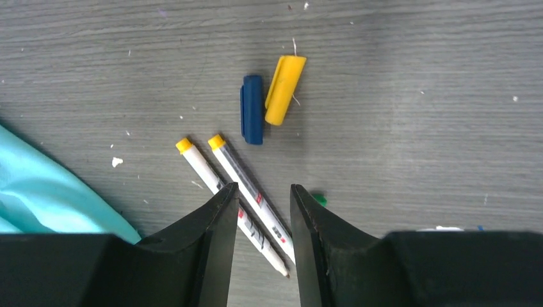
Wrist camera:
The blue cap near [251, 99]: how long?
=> 1.6 inches
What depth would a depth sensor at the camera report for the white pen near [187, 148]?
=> 7.3 inches
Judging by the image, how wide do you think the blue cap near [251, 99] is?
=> 0.5 inches
